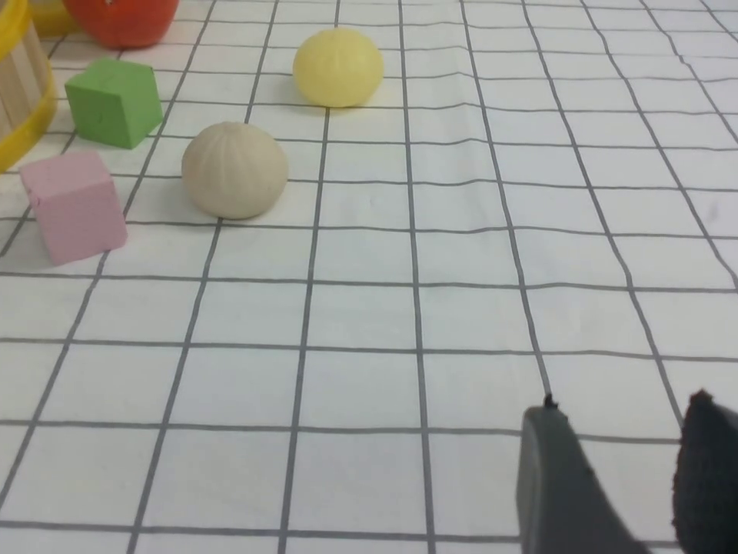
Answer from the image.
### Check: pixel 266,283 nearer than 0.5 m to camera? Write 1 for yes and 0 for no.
1

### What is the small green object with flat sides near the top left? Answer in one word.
Block

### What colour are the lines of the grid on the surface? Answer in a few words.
Dark grey

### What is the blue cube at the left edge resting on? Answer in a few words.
The cube there is pink, not blue; it's on a white gridded surface.

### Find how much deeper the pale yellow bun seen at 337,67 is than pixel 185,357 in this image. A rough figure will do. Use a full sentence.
The pale yellow bun seen at 337,67 is farther from the camera than pixel 185,357 by 0.13 m.

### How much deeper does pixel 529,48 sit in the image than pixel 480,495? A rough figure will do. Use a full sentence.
The front-to-back separation from pixel 480,495 back to pixel 529,48 is 0.26 m.

